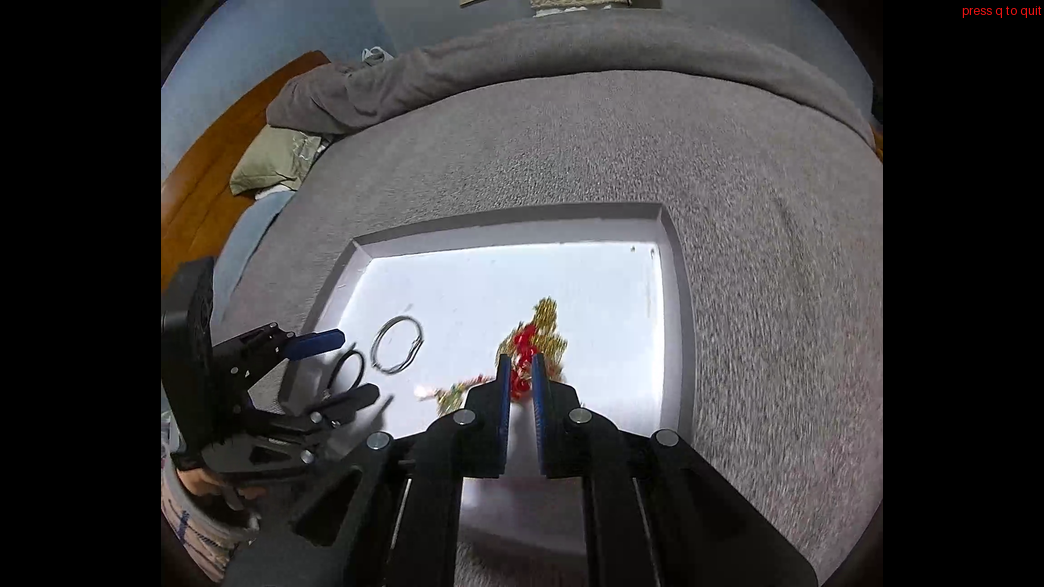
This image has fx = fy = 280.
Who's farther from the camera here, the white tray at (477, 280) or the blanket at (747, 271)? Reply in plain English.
The white tray, it's more distant.
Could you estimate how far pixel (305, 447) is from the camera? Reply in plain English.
It's roughly 3.9in from the lens.
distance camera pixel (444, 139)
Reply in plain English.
Pixel (444, 139) sits about 15.1in away.
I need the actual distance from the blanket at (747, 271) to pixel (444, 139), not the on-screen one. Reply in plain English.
Somewhere around 17.1in.
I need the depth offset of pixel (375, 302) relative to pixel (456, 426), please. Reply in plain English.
Roughly 6.3in farther from the camera.
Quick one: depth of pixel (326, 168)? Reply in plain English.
Approximately 23.0in.
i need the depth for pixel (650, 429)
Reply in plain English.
Pixel (650, 429) sits about 4.6in away.
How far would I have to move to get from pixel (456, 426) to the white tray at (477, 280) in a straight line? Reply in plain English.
They're about 5.5in apart.
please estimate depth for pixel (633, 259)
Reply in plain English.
Somewhere near 6.7in.
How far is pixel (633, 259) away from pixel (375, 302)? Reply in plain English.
About 8.6in, straight-line.
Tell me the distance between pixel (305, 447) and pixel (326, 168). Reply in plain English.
roughly 30.8in
